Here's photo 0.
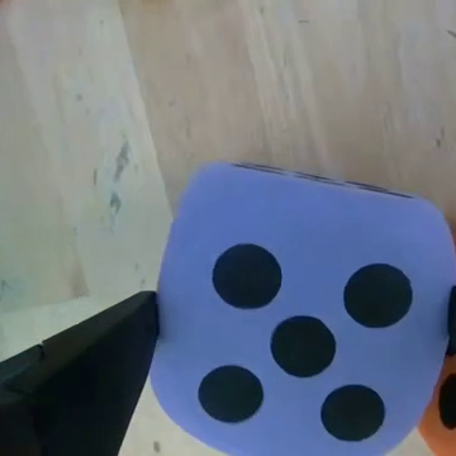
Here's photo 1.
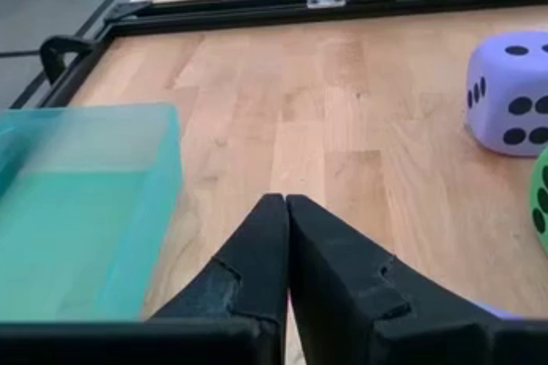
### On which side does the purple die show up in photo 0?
right

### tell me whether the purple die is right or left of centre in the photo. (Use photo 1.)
right

